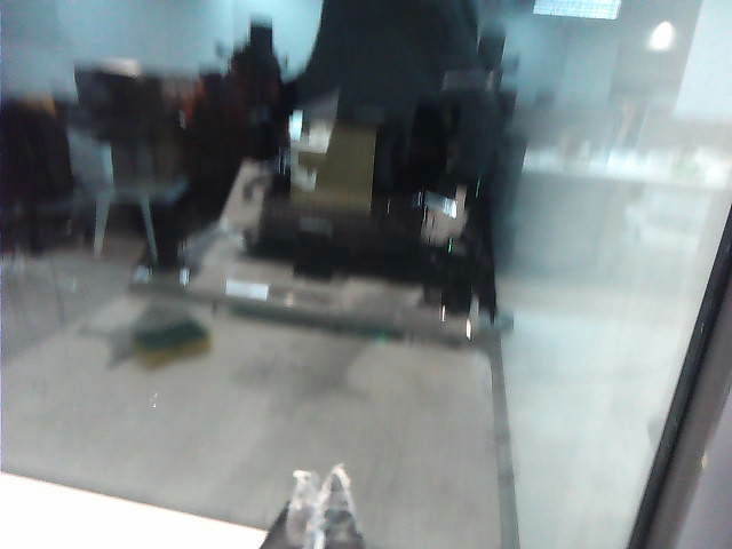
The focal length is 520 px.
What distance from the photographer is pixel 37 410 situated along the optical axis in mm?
671

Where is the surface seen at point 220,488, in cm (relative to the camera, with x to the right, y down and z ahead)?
(-16.7, 23.7, 57.2)

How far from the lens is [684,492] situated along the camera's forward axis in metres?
0.423

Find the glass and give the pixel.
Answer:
(595, 287)

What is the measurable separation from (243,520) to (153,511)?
0.306 ft

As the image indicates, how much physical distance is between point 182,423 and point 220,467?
0.101m

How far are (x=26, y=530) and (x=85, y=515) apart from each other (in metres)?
0.051

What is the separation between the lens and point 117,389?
730 mm

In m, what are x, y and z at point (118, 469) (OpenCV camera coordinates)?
(-0.285, 0.221, 0.587)

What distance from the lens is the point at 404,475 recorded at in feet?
2.017

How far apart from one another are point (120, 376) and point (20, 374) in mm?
138

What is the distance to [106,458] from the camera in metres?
0.601

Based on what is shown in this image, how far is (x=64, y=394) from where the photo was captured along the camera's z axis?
27.88 inches

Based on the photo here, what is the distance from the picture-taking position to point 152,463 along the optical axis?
599 mm

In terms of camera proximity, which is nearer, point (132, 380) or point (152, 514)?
point (152, 514)

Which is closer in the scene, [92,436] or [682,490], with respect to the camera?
[682,490]

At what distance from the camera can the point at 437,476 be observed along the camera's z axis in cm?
61.7
